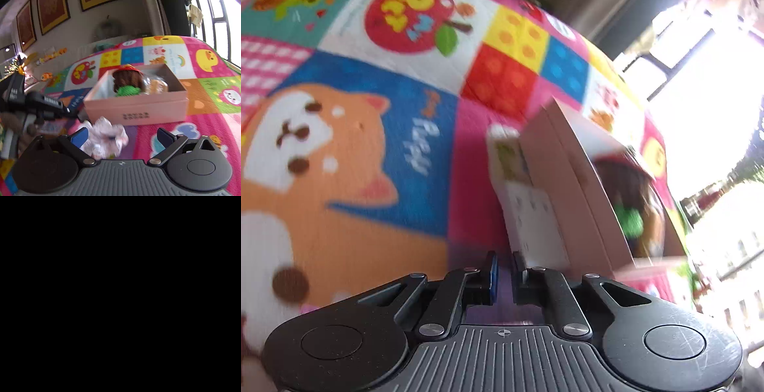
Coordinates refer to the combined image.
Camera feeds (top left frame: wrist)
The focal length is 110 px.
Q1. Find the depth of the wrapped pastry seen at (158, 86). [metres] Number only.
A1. 0.224

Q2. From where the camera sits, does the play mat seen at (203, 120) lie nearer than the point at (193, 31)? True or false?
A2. true

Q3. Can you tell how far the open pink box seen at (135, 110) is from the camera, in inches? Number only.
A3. 8.1

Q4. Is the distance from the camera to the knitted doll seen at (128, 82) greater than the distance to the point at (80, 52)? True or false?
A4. false

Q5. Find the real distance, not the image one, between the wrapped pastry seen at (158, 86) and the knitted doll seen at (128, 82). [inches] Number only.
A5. 2.8

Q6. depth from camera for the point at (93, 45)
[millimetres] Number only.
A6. 1111

